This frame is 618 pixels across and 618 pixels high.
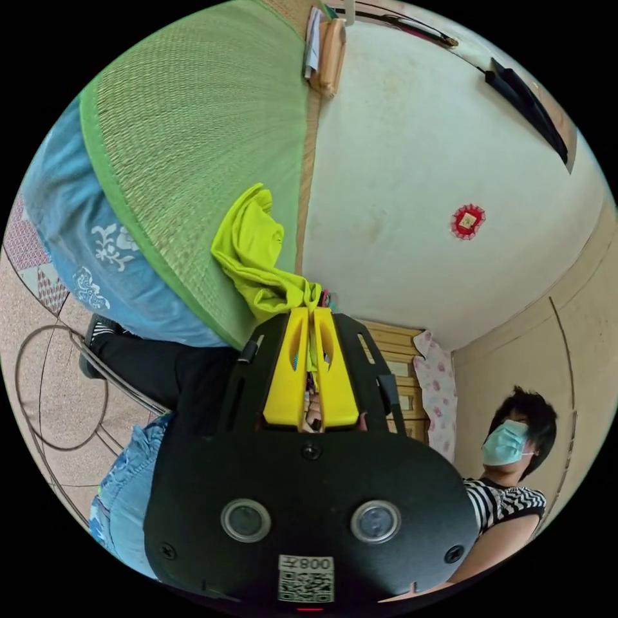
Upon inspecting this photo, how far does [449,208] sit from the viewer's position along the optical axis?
33.99 inches

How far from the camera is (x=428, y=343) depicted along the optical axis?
7.121 ft

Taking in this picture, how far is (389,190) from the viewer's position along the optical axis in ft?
2.908

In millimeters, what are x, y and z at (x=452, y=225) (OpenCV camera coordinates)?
(993, -632, 960)

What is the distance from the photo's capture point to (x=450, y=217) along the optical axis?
3.010 feet

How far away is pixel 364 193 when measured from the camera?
3.104 ft

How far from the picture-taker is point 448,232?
1.021 meters

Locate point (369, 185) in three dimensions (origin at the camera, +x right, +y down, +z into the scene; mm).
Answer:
(342, -772, 887)

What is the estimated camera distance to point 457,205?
823 mm

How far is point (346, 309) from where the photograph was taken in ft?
7.213

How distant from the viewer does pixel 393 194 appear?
0.903 meters
